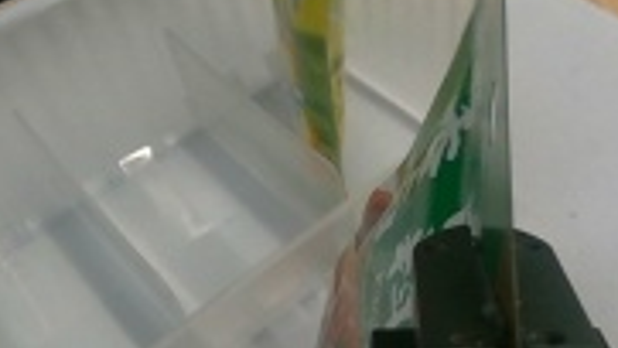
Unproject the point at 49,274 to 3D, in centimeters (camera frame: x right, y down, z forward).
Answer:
(-11.6, 4.7, 35.1)

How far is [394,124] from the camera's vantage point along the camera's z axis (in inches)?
15.19

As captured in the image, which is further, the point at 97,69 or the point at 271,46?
the point at 271,46

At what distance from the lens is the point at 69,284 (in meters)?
0.34

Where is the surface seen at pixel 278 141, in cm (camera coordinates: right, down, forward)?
(-1.2, -1.3, 32.1)

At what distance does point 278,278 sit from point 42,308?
0.390 ft

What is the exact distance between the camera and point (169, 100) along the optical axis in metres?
0.39

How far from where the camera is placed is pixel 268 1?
0.40m

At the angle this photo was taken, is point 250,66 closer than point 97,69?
No

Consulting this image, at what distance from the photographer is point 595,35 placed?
1.344 feet

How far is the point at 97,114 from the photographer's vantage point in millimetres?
366

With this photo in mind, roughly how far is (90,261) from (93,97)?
0.248ft

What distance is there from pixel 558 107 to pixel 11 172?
0.865 ft

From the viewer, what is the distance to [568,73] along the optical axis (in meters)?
0.39

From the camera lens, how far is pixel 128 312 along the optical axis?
33.2 centimetres

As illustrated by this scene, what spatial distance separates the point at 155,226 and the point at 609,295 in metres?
0.21

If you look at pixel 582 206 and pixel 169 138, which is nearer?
pixel 582 206
